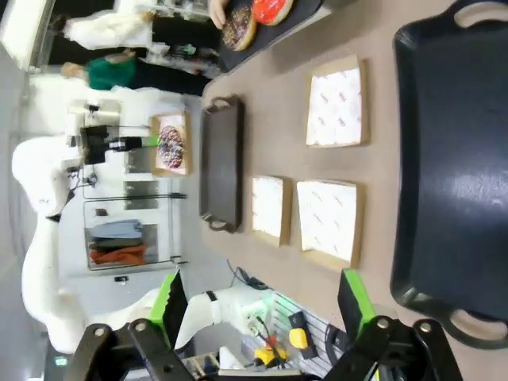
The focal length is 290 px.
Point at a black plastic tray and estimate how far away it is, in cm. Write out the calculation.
Position in the image: (221, 182)
Opposite edges: (220, 230), (223, 97)
Size in the image = sqrt((223 - 220)^2 + (230 - 97)^2) = 133 px
Physical size ≈ 41.1 cm
Distance from the camera = focal length * physical size / size in the image = 290 * 41.1 / 133 = 89.6 cm
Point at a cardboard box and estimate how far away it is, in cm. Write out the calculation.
Position in the image: (330, 205)
Opposite edges: (330, 182), (330, 268)
Size in the image = 268 - 182 = 86 px
Physical size ≈ 14.8 cm
Distance from the camera = focal length * physical size / size in the image = 290 * 14.8 / 86 = 49.9 cm
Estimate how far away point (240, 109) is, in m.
0.745
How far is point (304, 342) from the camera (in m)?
0.746
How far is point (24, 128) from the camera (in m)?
3.000
